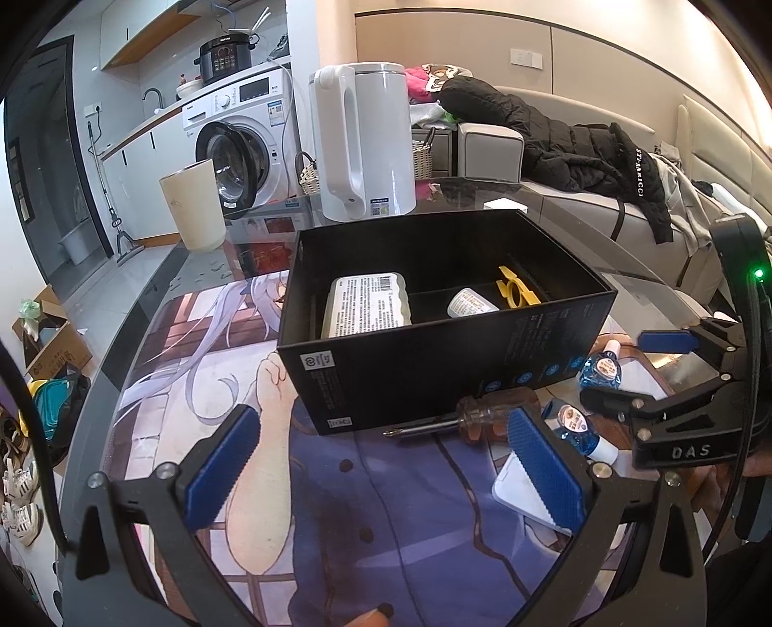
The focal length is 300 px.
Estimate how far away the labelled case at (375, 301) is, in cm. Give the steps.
Real size ≈ 5.3 cm
Edges: (326, 309), (407, 296)
Size in the image = sqrt((407 - 326)^2 + (309 - 296)^2) = 82 px
Depth = focal length * real size / size in the image = 300 * 5.3 / 82 = 19.4 cm
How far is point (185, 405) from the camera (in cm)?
17.4
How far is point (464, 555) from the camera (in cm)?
10.3
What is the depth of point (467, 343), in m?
0.13
